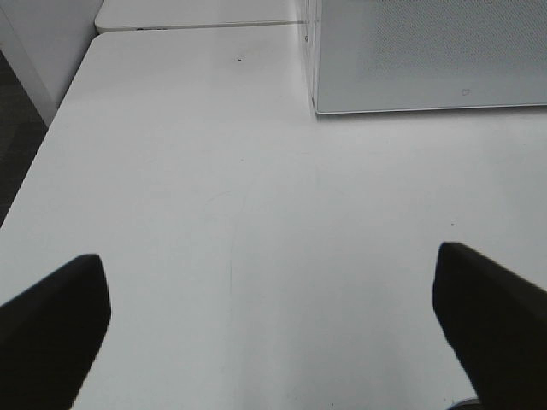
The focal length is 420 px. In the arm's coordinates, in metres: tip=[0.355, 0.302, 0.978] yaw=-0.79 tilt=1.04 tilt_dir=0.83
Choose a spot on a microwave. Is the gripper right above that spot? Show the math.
Microwave: at (379, 55)
Going straight down, the gripper lands: below the picture
Offset right in the picture ≈ 0.108 m
Offset up in the picture ≈ 0.358 m
Picture right, in the arm's axes = (cos(yaw), sin(yaw)) = (cos(-0.79), sin(-0.79)) = (0.704, -0.710)
Picture up, in the arm's axes = (-sin(yaw), cos(yaw)) = (0.710, 0.704)
Move = offset right × picture right + offset up × picture up = 0.108 × (0.704, -0.710) + 0.358 × (0.710, 0.704) = (0.330, 0.175) m
Goal = tip + move = (0.355, 0.302) + (0.330, 0.175) = (0.685, 0.477) m
Distance to move = √(0.330² + 0.175²) = 0.374 m
Lined up (within 0.02 m)? 0.374 ≥ 0.02, so no
